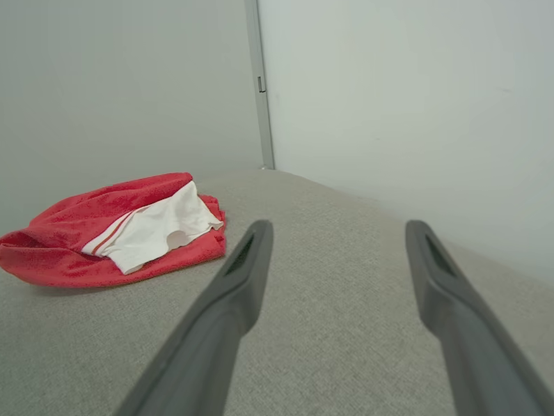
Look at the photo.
Q: what is distance of the spot at pixel (347,230) to the camera
I need it in centimetres. Answer in a sentence.
A: I'd estimate 41.6 centimetres.
Q: Check whether the distance from the camera to the thin metal strip seen at (259,89) exceeds 100 centimetres. Write 1 for yes and 0 for no.
A: 0
Q: Which would the camera see as farther away: the garment seen at (99,235) or the spot at pixel (48,142)? Answer in a sentence.
A: The spot at pixel (48,142) is deeper.
Q: Depth of the spot at pixel (431,410) from the viewer in centimetres? Tell me briefly.
A: 20.8 centimetres from the camera.
Q: how far away is the spot at pixel (66,227) from the camera in this shot
I need it in centimetres. Tell me briefly.
A: Close to 39.3 centimetres.
Q: Which is farther from the spot the photo was taken from, the spot at pixel (447,112) or the spot at pixel (97,272)? Answer in a sentence.
A: The spot at pixel (447,112) is further away.
